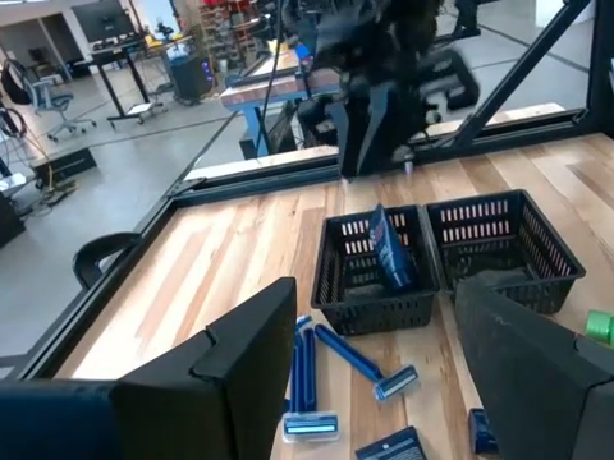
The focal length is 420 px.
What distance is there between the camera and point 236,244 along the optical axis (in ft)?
1.965

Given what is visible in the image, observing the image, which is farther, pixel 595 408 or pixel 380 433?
pixel 380 433

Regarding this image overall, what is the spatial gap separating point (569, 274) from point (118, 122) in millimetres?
6071

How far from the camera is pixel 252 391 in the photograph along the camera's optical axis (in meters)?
0.070

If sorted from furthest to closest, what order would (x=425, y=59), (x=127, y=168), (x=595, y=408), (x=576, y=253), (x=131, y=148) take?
1. (x=131, y=148)
2. (x=127, y=168)
3. (x=576, y=253)
4. (x=425, y=59)
5. (x=595, y=408)

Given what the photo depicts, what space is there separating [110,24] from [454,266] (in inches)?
210.70

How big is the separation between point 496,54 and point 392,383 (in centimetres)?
456.9

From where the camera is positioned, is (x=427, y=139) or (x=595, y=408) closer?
(x=595, y=408)

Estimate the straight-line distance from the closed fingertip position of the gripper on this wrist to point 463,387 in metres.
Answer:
0.249

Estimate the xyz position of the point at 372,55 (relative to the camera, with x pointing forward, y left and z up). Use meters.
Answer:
(0.363, -0.059, 0.155)

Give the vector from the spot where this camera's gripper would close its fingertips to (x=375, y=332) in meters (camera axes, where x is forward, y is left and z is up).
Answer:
(0.275, -0.045, -0.077)

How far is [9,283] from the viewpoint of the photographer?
8.376 feet

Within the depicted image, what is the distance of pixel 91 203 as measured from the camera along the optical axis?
3.370 meters

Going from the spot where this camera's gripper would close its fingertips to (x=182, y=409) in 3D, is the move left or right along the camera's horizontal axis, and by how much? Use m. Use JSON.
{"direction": "left", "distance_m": 0.033}

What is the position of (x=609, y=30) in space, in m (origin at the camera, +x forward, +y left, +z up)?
(0.540, -0.421, 0.279)

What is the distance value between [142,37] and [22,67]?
3.994ft

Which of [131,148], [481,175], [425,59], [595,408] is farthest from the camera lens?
[131,148]

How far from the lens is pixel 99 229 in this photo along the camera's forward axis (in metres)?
2.910

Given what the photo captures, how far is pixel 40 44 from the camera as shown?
468.7cm

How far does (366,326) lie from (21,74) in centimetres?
542.0

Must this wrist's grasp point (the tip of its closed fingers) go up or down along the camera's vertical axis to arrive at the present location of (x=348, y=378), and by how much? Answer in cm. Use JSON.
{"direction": "down", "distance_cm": 10.6}

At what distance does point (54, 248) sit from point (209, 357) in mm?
3201

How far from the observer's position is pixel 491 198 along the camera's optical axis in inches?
17.24

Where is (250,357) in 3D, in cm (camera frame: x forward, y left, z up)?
(6.9, 0.9, -2.1)

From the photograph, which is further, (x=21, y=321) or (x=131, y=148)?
(x=131, y=148)

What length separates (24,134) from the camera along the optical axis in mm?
4226

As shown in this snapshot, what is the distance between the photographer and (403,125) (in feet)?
1.210
